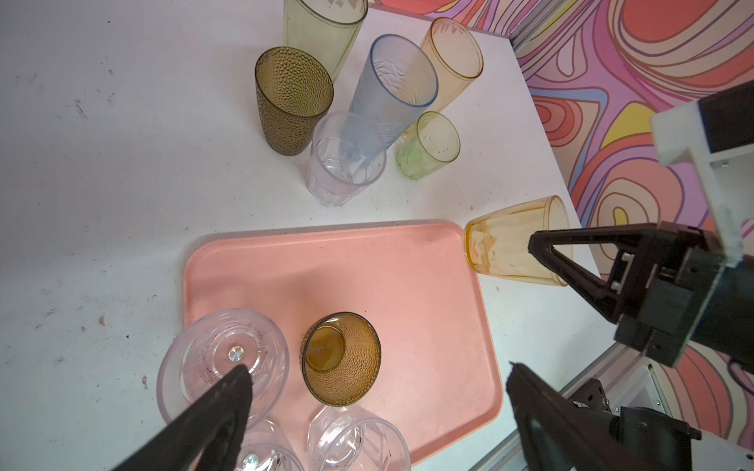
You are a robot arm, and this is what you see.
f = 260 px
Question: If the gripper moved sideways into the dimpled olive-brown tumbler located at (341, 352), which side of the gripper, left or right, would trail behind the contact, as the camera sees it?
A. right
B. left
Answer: A

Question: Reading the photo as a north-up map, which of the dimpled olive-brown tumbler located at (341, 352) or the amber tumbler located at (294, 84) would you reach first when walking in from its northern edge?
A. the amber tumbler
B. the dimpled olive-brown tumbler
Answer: A

